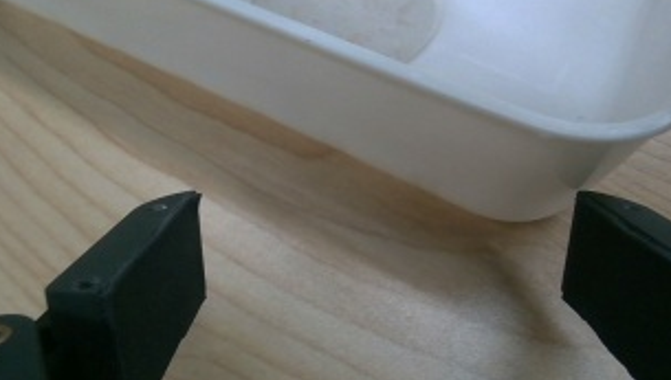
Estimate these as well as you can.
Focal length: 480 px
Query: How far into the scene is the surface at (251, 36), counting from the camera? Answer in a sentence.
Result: The distance from the camera to the surface at (251, 36) is 97 millimeters.
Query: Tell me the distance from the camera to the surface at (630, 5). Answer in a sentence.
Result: From where the picture was taken, the surface at (630, 5) is about 154 millimeters away.
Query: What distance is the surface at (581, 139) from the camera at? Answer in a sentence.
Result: The distance from the camera to the surface at (581, 139) is 74 millimeters.
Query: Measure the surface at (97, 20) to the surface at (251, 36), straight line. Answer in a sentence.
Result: The surface at (97, 20) and the surface at (251, 36) sit about 65 millimeters from each other.
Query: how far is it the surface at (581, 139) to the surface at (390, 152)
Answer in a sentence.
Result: The segment joining the surface at (581, 139) and the surface at (390, 152) has a length of 46 millimeters.
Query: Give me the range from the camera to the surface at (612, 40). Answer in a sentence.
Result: The camera sees the surface at (612, 40) at a depth of 148 millimeters.
